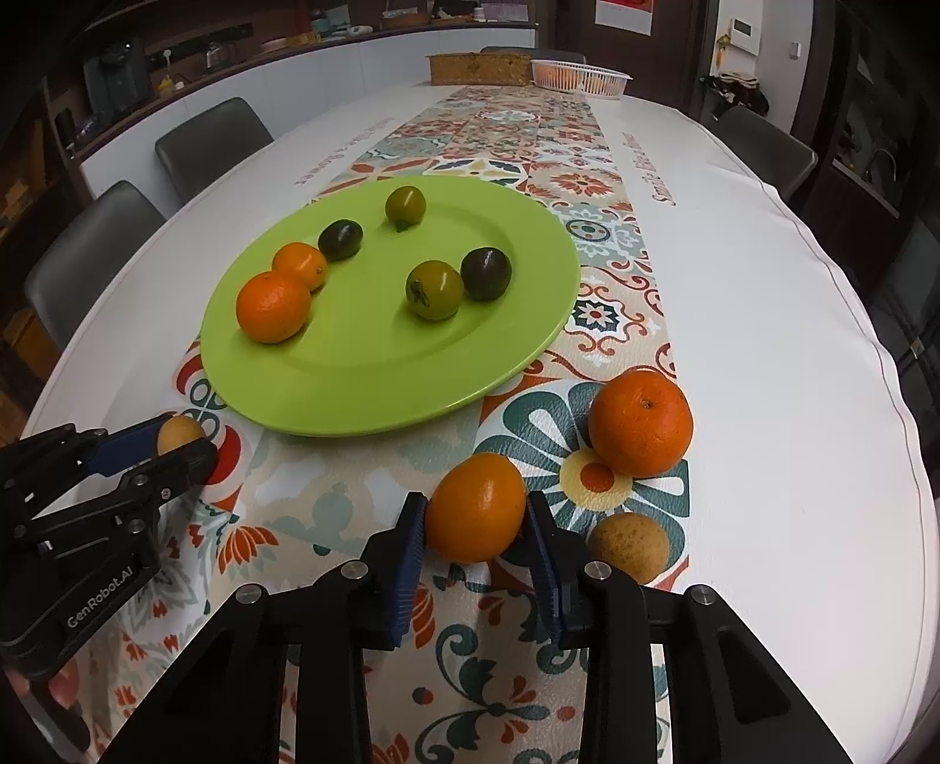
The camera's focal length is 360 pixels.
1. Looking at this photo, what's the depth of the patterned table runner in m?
0.097 m.
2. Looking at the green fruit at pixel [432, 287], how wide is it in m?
0.027 m.
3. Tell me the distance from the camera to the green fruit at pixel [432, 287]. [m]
0.156 m.
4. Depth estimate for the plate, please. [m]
0.159 m.
